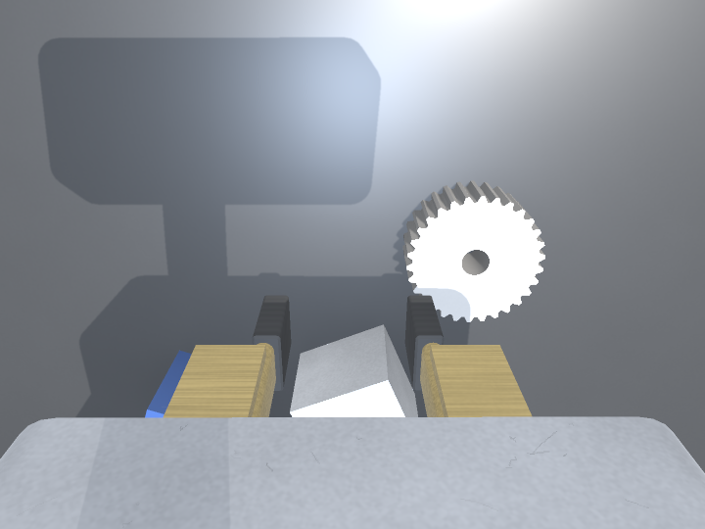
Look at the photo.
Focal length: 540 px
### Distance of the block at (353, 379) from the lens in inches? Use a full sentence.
From where the picture was taken, the block at (353, 379) is about 5.9 inches away.

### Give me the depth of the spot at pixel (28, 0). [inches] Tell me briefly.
The depth of the spot at pixel (28, 0) is 5.3 inches.

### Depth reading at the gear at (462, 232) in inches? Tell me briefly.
The gear at (462, 232) sits 5.6 inches from the camera.

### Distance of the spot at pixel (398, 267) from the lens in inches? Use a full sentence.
The camera sees the spot at pixel (398, 267) at a depth of 6.4 inches.

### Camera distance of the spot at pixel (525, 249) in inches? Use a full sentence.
From where the picture was taken, the spot at pixel (525, 249) is about 5.6 inches away.

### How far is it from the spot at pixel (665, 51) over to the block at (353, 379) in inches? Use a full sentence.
Measured point to point, the spot at pixel (665, 51) and the block at (353, 379) are 4.6 inches apart.

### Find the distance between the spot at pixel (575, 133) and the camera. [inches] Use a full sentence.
From the viewpoint of this photo, the spot at pixel (575, 133) is 5.7 inches away.

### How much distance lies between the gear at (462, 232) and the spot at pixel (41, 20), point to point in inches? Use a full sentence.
The distance separating the gear at (462, 232) and the spot at pixel (41, 20) is roughly 4.7 inches.

